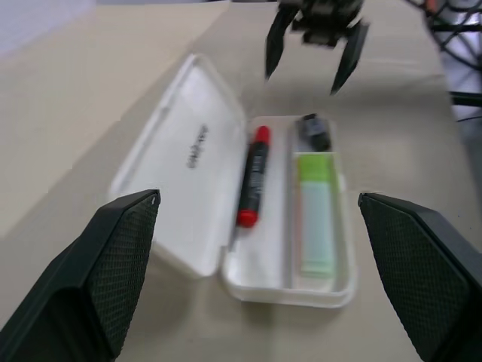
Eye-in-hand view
Prompt: The red marker located at [254, 177]: how wide? Roughly is fine. Don't use digits.
Response: seventeen millimetres

Prompt: Distance of the red marker located at [254, 177] relative to the green marker located at [316, 209]? Roughly is fine. Don't use digits.
Response: sixty millimetres

Prompt: Give me the depth of the green marker located at [316, 209]. Roughly is fine. Don't use digits.
Response: two hundred twenty-three millimetres

